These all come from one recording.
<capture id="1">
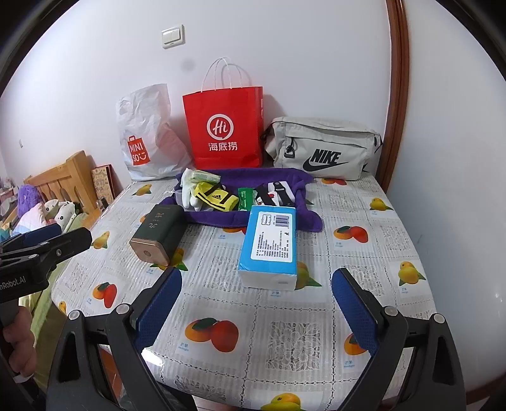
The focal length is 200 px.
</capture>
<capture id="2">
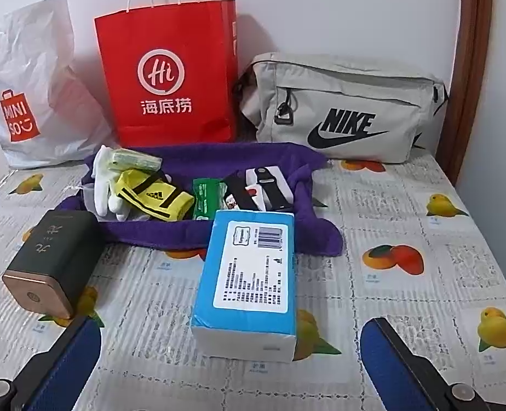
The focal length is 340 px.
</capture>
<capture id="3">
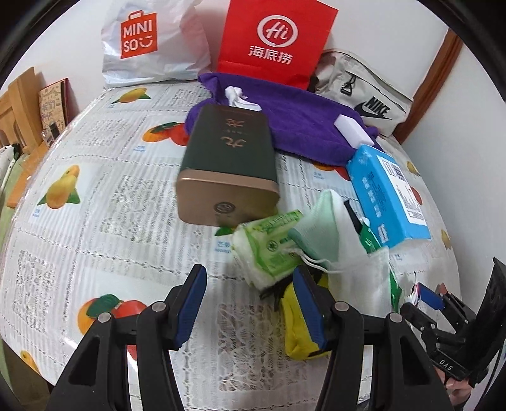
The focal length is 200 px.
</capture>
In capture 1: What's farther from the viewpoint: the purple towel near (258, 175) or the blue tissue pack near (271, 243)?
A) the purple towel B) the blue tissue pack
A) the purple towel
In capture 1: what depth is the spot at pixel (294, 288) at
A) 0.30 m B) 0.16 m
A) 0.30 m
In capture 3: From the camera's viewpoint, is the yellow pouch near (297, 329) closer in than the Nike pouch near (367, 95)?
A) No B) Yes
B) Yes
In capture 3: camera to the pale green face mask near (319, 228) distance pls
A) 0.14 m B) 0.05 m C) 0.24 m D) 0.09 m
A) 0.14 m
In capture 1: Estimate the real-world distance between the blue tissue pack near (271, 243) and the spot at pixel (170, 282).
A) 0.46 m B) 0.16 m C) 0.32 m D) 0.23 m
D) 0.23 m
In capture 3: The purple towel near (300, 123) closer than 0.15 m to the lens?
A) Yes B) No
B) No
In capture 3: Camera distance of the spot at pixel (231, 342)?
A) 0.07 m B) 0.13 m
B) 0.13 m
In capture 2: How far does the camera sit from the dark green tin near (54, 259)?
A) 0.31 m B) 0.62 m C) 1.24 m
A) 0.31 m
